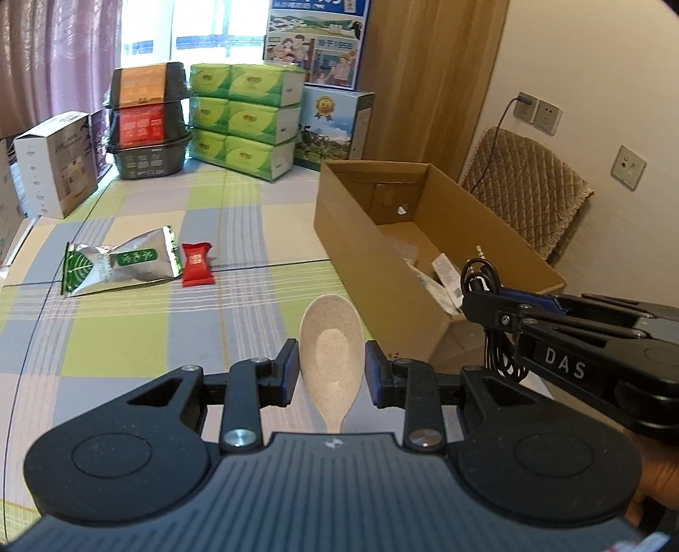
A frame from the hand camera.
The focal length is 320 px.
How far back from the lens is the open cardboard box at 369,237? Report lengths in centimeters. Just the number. 35.3
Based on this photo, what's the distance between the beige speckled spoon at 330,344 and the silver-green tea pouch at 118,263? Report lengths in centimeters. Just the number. 36.3
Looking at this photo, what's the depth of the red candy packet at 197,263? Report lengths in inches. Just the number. 16.2
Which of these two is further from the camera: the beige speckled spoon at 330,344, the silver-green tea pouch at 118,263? silver-green tea pouch
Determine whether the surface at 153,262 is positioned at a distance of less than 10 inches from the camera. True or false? False.
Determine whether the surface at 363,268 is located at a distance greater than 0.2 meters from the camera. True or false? True.
